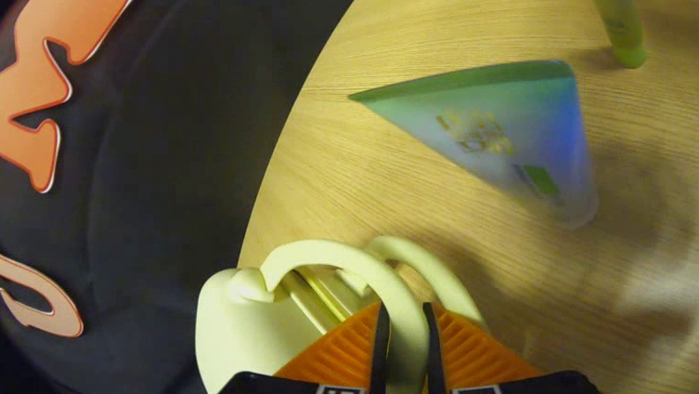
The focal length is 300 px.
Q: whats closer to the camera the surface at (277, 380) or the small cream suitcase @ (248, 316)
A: the surface at (277, 380)
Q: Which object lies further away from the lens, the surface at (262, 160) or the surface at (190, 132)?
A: the surface at (262, 160)
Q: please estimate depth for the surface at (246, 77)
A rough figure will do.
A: ~49 cm
